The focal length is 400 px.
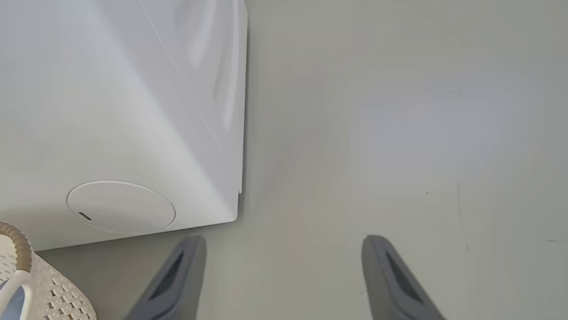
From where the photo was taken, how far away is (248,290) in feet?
1.322

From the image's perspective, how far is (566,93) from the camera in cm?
44.8

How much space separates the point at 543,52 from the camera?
0.490m

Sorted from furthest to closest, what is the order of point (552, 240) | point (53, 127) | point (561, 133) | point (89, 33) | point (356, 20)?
point (356, 20) > point (561, 133) > point (552, 240) > point (53, 127) > point (89, 33)

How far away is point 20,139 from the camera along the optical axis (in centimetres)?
31.6

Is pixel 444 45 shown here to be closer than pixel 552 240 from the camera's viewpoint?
No

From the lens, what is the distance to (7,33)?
9.37 inches

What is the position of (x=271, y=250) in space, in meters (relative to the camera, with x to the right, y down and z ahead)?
(-0.014, 0.098, 0.425)

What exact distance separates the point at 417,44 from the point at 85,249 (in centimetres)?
51.7

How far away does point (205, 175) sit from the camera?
38.3 cm

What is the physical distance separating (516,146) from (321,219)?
0.220 metres

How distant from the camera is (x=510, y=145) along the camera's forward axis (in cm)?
42.6

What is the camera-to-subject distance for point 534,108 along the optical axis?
447 millimetres

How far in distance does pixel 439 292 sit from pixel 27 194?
406 mm

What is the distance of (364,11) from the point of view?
2.051 ft

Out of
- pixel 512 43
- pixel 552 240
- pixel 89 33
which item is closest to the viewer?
pixel 89 33

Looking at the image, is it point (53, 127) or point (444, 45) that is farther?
point (444, 45)

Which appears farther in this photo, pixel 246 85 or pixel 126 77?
pixel 246 85

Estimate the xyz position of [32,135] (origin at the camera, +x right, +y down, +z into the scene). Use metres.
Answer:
(-0.204, -0.020, 0.313)

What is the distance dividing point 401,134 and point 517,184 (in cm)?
13.2

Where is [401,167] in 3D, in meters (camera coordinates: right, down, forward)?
(0.131, 0.008, 0.444)

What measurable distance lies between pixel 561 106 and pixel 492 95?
0.070 m

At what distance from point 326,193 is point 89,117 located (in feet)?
0.847
